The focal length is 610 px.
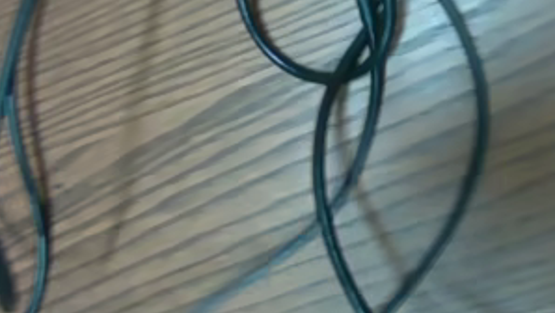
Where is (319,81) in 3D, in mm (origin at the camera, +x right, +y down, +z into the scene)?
(17, -30, 237)

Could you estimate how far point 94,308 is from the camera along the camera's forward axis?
0.959 feet

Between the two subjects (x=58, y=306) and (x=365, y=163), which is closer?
(x=365, y=163)

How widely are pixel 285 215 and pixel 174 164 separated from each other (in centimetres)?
5.4

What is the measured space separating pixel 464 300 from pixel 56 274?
7.37 inches

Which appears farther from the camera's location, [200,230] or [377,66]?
[200,230]

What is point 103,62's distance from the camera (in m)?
0.270

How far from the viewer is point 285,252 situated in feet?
0.836

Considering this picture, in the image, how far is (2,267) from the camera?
306 mm

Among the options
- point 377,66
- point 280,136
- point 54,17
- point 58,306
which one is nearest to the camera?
point 377,66

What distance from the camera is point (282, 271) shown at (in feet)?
0.843

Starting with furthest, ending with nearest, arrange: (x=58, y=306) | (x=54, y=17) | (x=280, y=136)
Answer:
1. (x=58, y=306)
2. (x=54, y=17)
3. (x=280, y=136)

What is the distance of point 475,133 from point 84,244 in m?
0.182

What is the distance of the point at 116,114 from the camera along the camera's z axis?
0.272m

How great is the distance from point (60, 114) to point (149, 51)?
5.4 cm

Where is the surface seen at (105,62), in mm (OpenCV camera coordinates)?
(-73, -40, 270)

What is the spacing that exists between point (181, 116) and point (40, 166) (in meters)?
0.076

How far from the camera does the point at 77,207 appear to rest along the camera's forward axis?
287 mm

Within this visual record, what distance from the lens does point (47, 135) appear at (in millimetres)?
286

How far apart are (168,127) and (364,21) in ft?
0.313

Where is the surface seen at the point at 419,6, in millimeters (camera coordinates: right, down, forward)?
(53, -56, 221)

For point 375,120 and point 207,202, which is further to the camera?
point 207,202

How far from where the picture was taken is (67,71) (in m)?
0.277
